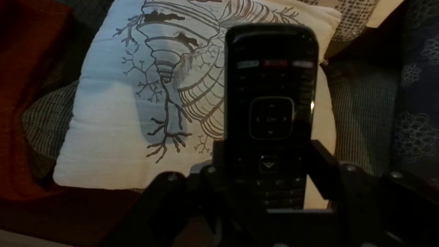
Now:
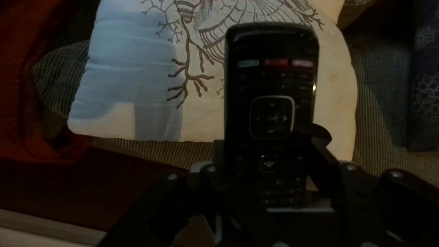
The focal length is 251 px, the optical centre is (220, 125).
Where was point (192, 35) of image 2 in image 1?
[171, 95]
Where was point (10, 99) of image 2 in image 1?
[1, 147]
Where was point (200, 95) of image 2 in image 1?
[178, 151]
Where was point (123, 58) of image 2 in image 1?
[105, 117]
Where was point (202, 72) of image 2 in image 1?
[180, 129]
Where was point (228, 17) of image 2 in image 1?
[207, 75]
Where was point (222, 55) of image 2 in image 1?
[200, 113]
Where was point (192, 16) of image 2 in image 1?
[172, 76]
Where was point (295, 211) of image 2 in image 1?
on the gripper
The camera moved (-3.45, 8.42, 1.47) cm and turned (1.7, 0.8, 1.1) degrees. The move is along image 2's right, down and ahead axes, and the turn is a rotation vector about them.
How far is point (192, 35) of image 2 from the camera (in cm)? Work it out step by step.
Match in image 1: (171, 95)
Lens distortion: small
Corrected for the turn = (171, 95) rotated by (-1.7, -0.8, -1.1) degrees = (167, 103)
Parallax in y = 103 - 35 = 68 px
Pixels from centre = 103 - 125 = -22 px
Depth = (focal length * move down - pixels from centre * move ahead) / parallax = (251 * 8.42 - (-22) * 1.47) / 68 = (2113.42 - (-32.34)) / 68 = 2145.76 / 68 = 31.6 cm
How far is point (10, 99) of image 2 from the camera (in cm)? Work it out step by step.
Match in image 1: (1, 147)
Lens distortion: small
Corrected for the turn = (1, 147) rotated by (-1.7, -0.8, -1.1) degrees = (-5, 159)
Parallax in y = 159 - 99 = 60 px
Pixels from centre = 159 - 125 = 34 px
Depth = (focal length * move down - pixels from centre * move ahead) / parallax = (251 * 8.42 - 34 * 1.47) / 60 = (2113.42 - 49.98) / 60 = 2063.44 / 60 = 34.4 cm
